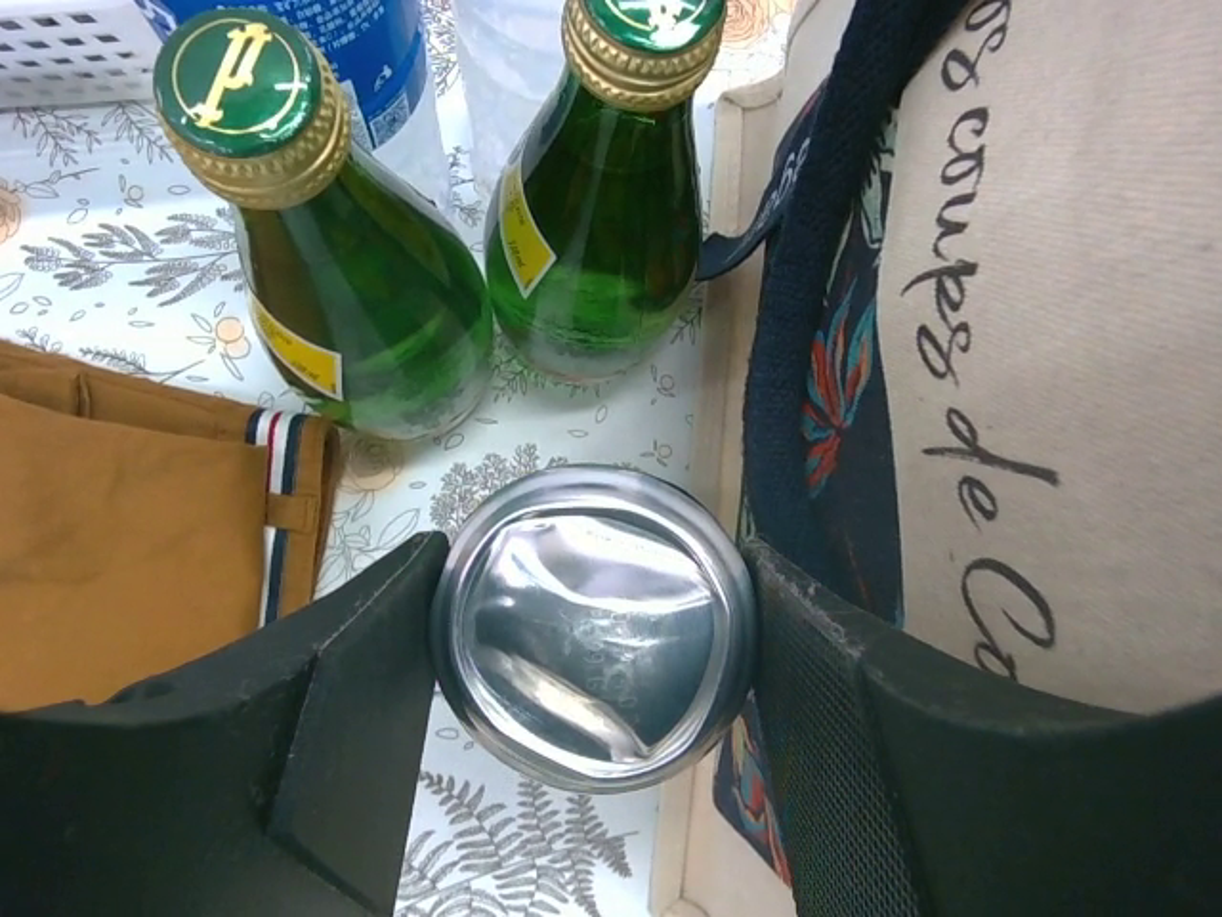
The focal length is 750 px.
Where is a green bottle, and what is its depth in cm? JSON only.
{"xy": [371, 314], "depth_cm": 17.6}
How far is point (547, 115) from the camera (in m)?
0.165
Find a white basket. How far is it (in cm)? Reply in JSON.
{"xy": [83, 52], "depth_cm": 24.3}
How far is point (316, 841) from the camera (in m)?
0.085
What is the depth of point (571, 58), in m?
0.133
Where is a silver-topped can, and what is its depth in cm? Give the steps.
Location: (596, 602)
Edges: (593, 467), (593, 791)
Apparent size = 791 - 467 = 324 px
Actual size ≈ 5.3 cm
Distance from the camera = focal length × actual size / apparent size = 750 × 5.3 / 324 = 12.3 cm
